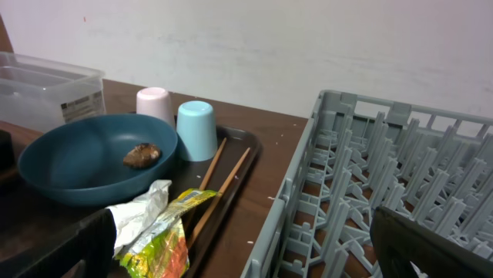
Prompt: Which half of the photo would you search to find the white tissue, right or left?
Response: left

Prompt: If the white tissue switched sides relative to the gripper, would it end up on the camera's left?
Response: no

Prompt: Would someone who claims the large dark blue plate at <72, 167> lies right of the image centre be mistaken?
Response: yes

